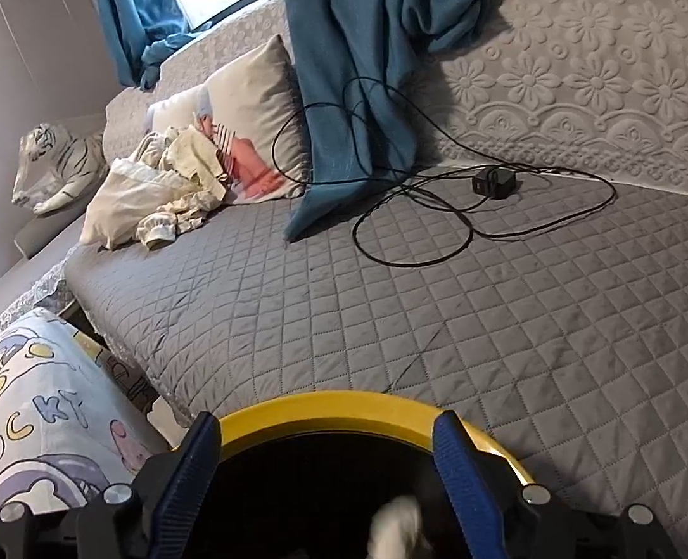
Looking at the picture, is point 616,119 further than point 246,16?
No

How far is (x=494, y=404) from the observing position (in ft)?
1.005

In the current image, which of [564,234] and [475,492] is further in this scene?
[564,234]

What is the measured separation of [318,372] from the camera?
1.295 feet

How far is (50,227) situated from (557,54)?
88.44 inches

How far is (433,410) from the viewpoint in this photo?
8.72 inches

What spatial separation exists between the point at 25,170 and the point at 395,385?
2.185 m

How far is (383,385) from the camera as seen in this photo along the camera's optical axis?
358mm

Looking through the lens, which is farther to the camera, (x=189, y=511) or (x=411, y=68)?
(x=411, y=68)

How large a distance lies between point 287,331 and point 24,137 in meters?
2.070

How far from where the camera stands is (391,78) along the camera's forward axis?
25.02 inches

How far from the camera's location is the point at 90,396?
17.81 inches

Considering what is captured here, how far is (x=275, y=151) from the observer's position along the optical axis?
82.1cm

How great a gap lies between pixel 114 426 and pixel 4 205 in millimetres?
2119

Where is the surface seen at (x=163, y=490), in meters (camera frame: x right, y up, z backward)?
(-0.041, -0.047, -0.072)

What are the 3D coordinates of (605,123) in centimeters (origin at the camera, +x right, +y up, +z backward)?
(42.9, 26.7, -49.6)

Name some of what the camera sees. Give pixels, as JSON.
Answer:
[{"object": "white tissue wad", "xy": [395, 544]}]

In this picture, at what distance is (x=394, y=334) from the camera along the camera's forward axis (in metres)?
0.412
